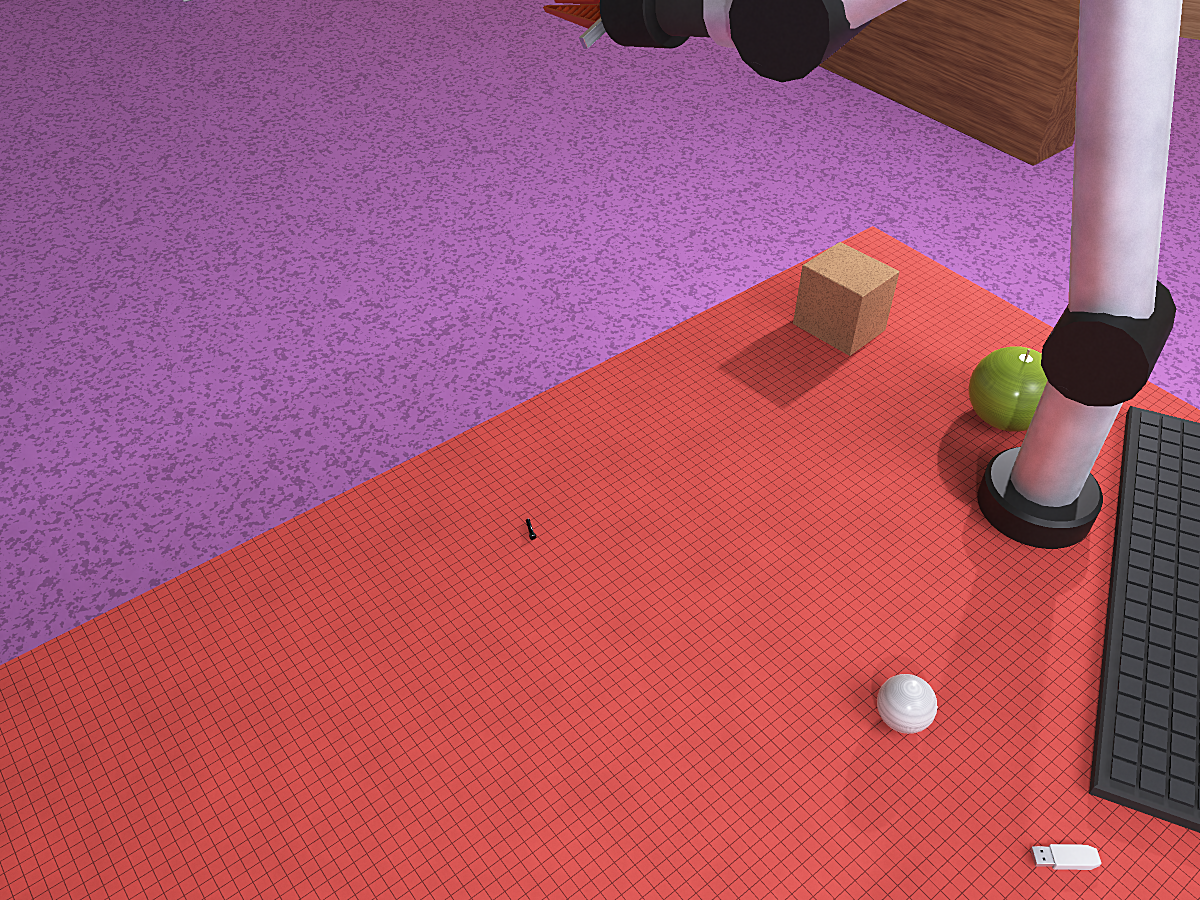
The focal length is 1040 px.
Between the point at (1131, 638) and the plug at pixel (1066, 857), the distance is 7.9 in.
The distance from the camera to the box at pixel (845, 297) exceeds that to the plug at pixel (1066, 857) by 13.9 in.
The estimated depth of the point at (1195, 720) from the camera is 29.9 in.
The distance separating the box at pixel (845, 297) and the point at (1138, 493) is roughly 12.8 in.
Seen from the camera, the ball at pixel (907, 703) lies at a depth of 29.3 in.
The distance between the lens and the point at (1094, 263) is 29.0 in.
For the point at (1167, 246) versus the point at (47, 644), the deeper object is the point at (1167, 246).
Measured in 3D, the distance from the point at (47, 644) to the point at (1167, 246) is 93.8 in.
